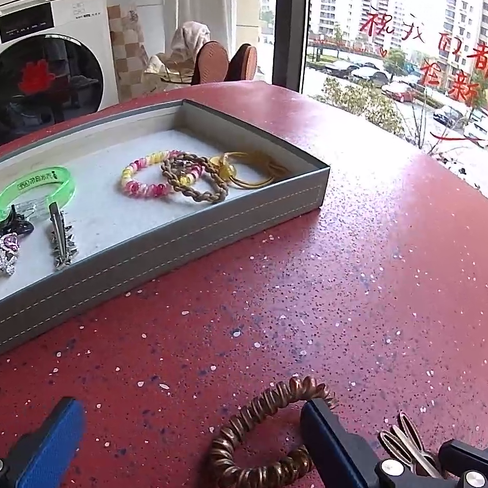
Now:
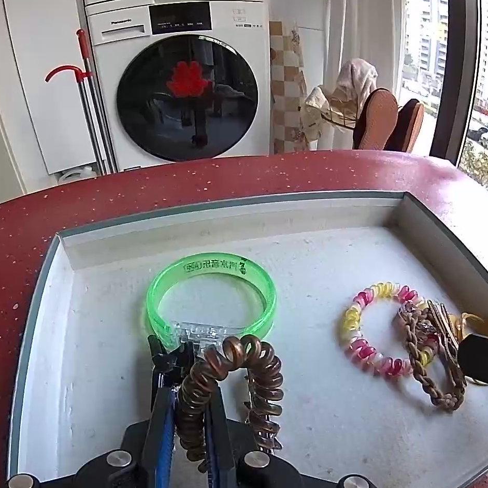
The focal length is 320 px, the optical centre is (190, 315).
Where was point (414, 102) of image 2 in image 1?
[245, 46]
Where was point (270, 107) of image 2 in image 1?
[116, 85]
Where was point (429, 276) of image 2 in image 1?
[210, 147]
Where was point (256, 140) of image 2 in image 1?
hidden
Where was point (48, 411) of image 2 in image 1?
out of view
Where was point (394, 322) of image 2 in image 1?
[165, 172]
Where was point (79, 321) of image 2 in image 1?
out of view
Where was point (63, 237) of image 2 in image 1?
out of view
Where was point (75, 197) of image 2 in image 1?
out of view
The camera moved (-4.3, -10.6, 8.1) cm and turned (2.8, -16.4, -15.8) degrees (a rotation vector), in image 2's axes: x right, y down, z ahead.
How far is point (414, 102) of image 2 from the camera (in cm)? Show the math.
In image 1: (245, 46)
Lens distortion: too large to triangulate
Depth: about 59.9 cm
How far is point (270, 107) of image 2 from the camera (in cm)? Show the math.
In image 1: (116, 85)
Lens distortion: too large to triangulate
Depth: about 101.0 cm
